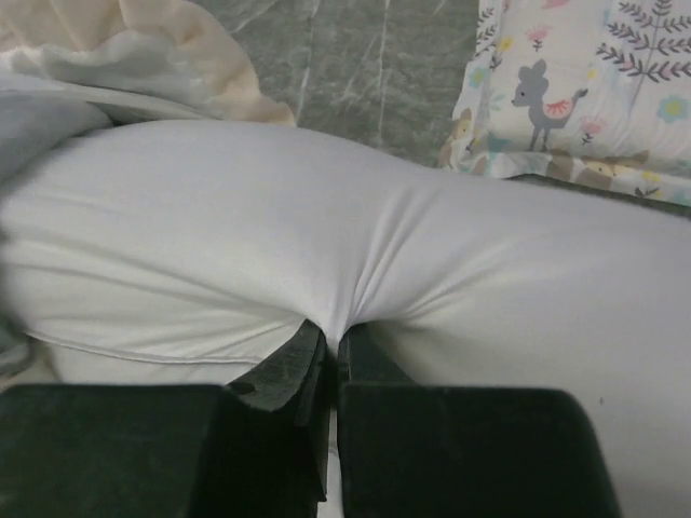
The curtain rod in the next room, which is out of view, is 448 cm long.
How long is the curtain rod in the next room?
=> The curtain rod in the next room is 448 cm long.
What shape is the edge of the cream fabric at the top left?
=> Its edge is wavy and ruffled.
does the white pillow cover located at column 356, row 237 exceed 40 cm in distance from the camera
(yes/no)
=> No.
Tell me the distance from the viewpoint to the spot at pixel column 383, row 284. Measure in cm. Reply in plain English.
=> It's 14.4 cm away.
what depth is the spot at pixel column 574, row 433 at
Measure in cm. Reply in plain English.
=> It's 3.1 cm away.
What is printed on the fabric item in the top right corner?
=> It is printed with a grey deer-like animal, leafy sprigs and small flowers.
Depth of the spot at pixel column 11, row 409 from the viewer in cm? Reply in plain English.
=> Somewhere near 3.2 cm.
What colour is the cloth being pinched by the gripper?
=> White
